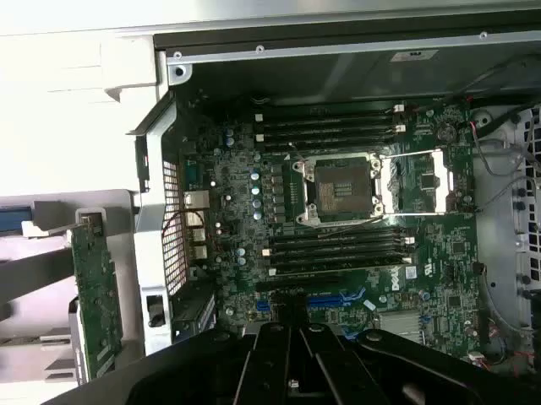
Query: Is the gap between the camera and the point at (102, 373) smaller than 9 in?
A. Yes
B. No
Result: B
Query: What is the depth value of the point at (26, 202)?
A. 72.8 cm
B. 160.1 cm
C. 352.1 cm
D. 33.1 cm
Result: D
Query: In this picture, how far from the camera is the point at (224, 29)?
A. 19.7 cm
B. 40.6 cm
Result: A
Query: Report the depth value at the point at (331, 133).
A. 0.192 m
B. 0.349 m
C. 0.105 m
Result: B
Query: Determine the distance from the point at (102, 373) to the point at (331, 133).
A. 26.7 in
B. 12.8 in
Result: B
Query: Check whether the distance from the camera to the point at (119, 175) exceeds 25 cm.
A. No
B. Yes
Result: B
